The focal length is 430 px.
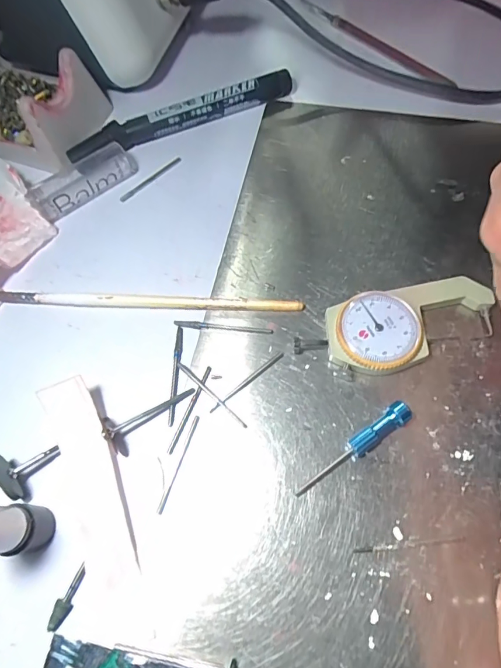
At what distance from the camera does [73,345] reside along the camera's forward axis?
219mm

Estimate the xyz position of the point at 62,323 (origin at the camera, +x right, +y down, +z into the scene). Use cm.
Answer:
(-9.8, -0.6, 22.4)

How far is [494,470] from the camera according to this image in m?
0.181

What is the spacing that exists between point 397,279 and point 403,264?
0.035ft

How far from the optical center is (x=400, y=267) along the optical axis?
224mm

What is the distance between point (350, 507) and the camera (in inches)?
7.07

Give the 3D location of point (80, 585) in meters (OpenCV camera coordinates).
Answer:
(-0.068, 0.102, 0.174)

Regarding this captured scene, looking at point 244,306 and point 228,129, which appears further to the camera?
point 228,129

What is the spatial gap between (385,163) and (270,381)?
0.148m

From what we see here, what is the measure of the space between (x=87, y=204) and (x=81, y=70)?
8.0cm

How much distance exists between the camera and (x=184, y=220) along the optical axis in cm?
24.7

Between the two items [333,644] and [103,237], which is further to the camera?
[103,237]

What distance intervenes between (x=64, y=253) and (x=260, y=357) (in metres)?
0.128

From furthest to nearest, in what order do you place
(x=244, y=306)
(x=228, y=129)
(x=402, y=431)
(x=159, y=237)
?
(x=228, y=129) → (x=159, y=237) → (x=244, y=306) → (x=402, y=431)

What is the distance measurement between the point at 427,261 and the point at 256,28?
0.711 ft

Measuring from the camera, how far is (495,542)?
171 millimetres

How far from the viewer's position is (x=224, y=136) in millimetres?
270

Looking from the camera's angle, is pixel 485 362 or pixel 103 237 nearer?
pixel 485 362

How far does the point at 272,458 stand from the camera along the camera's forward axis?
18.9 centimetres

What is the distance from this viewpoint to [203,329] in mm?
216

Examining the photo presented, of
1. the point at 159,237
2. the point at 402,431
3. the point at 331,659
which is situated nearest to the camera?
the point at 331,659

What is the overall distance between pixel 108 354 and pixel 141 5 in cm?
20.6

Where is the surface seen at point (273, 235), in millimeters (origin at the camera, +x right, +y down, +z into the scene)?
(13, -54, 235)
